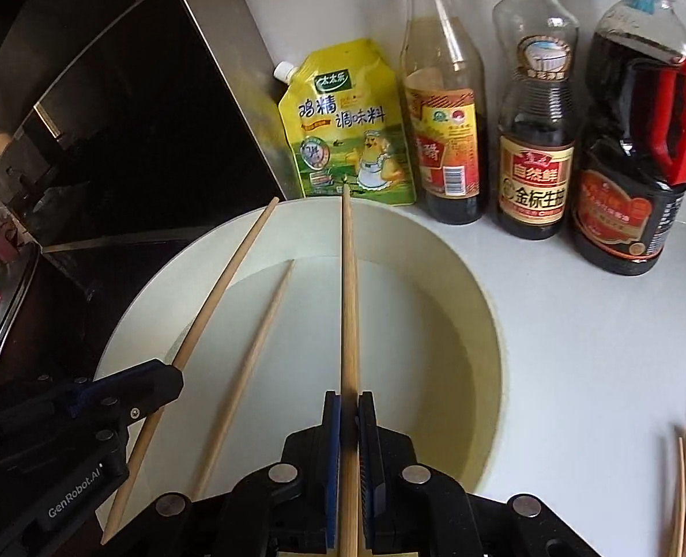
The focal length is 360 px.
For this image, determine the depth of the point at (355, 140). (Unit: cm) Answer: about 33.8cm
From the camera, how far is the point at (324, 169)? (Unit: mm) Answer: about 363mm
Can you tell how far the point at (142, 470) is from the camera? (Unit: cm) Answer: about 22.0cm
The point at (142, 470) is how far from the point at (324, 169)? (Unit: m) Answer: about 0.333m
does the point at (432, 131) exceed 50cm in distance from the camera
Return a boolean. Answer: false
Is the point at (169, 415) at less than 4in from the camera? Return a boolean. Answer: false
